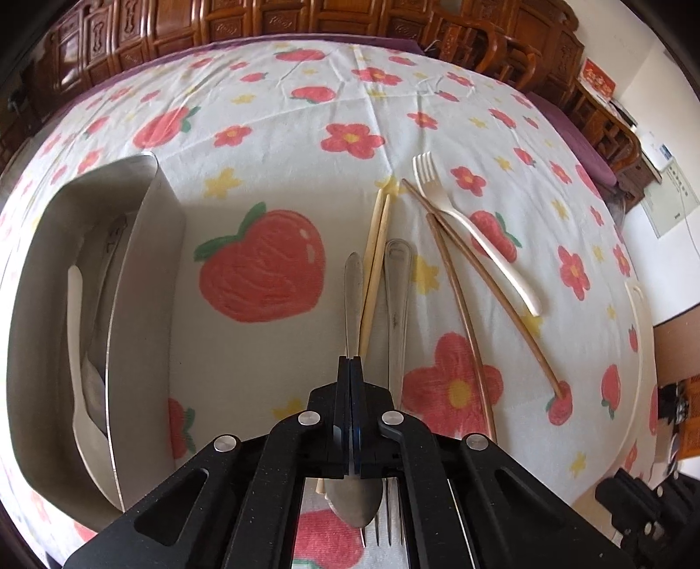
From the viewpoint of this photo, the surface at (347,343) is 141mm away.
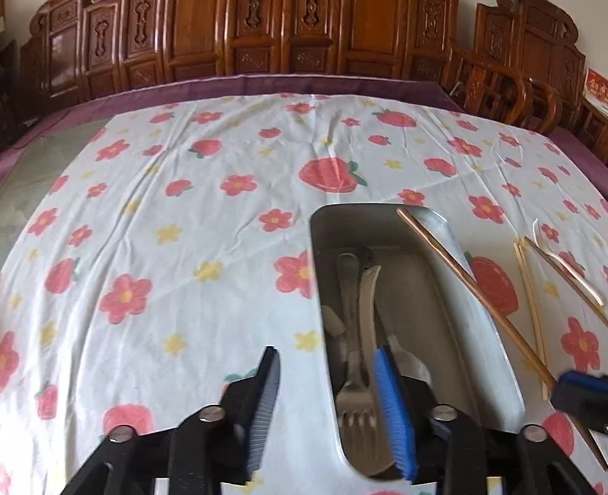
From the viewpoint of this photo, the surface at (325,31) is 997mm away.
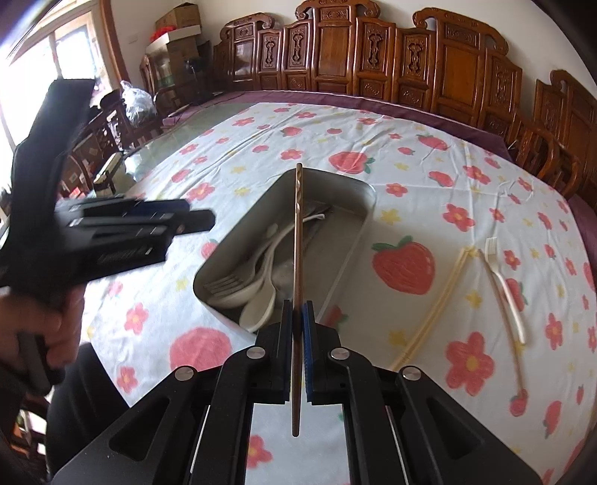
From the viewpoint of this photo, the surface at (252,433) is 154mm away.
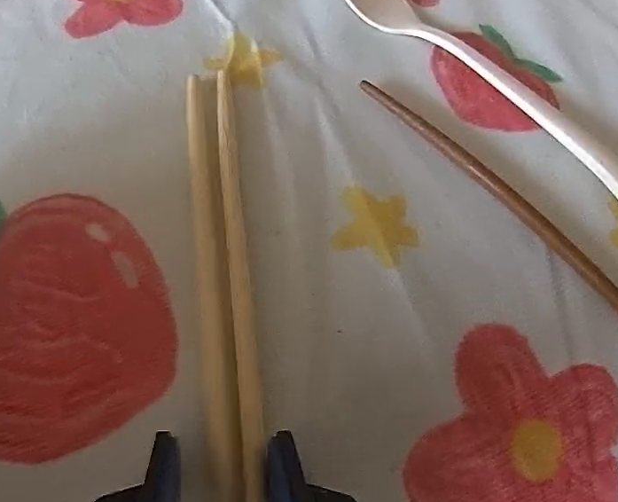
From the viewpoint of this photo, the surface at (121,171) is 156mm away.
